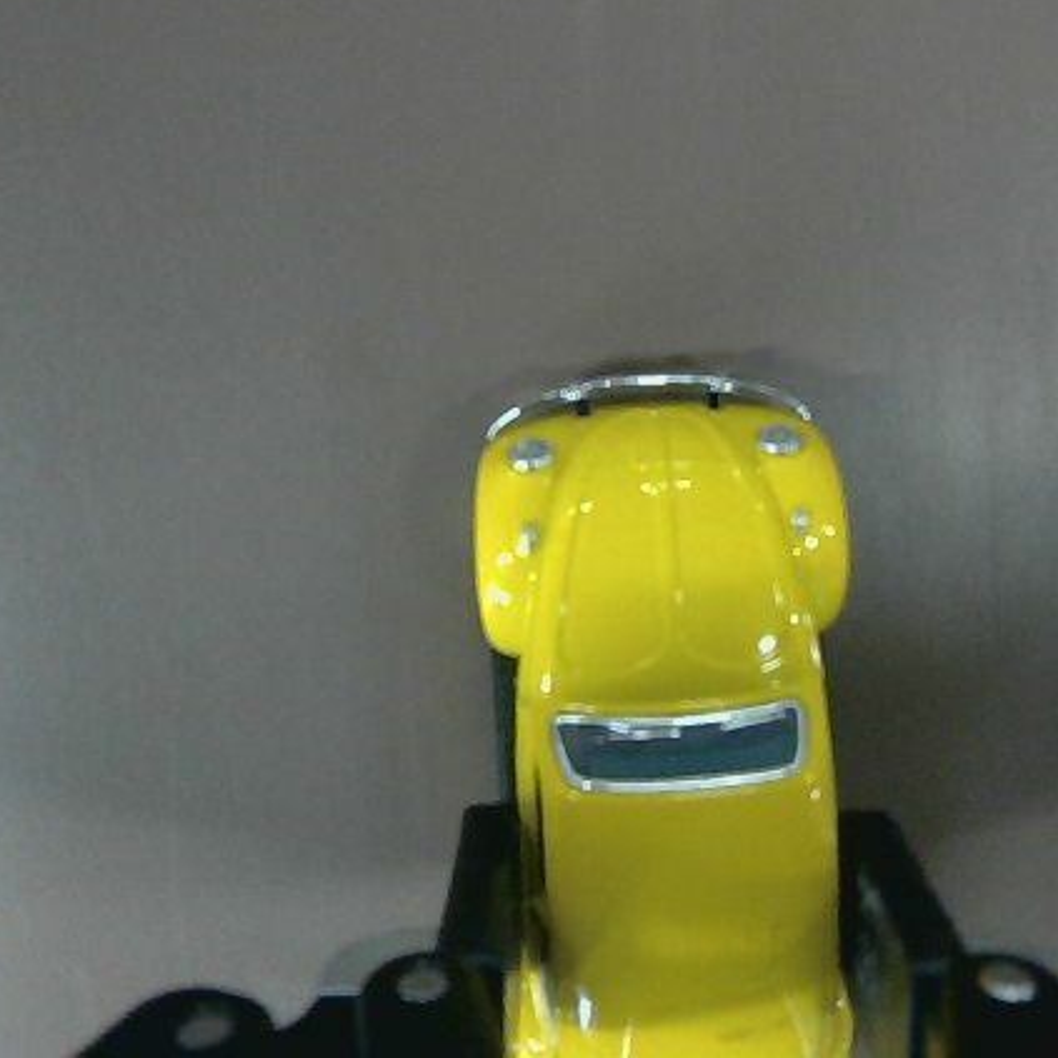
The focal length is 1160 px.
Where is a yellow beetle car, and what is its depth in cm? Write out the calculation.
Position in the image: (661, 513)
Edges: (516, 715), (826, 715)
Size in the image = 826 - 516 = 310 px
Physical size ~ 3.5 cm
Depth = focal length * physical size / size in the image = 1160 * 3.5 / 310 = 13.1 cm
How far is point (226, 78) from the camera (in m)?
0.16
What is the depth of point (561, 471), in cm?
14.1
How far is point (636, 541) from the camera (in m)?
0.14
